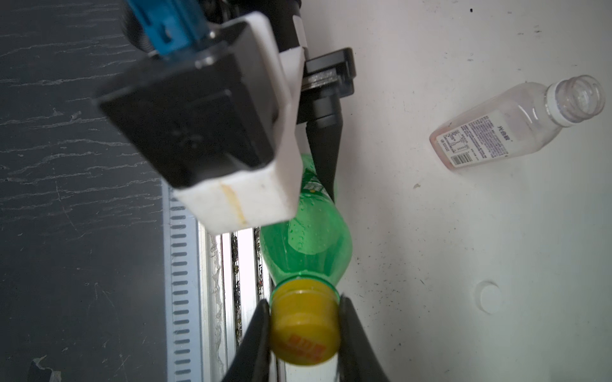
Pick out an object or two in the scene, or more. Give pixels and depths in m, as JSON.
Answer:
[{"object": "orange-yellow cap", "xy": [304, 325], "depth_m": 0.079}]

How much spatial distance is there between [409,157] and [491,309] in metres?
0.24

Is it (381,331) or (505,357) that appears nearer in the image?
(381,331)

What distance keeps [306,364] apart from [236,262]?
0.23 meters

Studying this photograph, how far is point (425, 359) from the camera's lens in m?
0.30

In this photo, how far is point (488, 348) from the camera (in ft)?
1.04

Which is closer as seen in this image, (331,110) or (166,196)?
(331,110)

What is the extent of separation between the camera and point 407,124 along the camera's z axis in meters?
0.33

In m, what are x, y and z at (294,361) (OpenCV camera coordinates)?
(-0.004, 0.062, 0.083)

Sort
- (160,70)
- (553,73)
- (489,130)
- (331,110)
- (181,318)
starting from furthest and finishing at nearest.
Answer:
(553,73) > (181,318) > (489,130) > (331,110) > (160,70)

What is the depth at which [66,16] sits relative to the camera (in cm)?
27.5

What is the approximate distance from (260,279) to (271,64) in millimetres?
277

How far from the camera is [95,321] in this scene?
253 mm

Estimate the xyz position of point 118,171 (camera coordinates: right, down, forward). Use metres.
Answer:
(-0.234, -0.020, 0.269)

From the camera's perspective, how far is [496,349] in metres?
0.32

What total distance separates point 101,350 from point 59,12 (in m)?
0.40

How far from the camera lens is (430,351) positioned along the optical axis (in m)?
0.31

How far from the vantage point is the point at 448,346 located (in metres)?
0.31
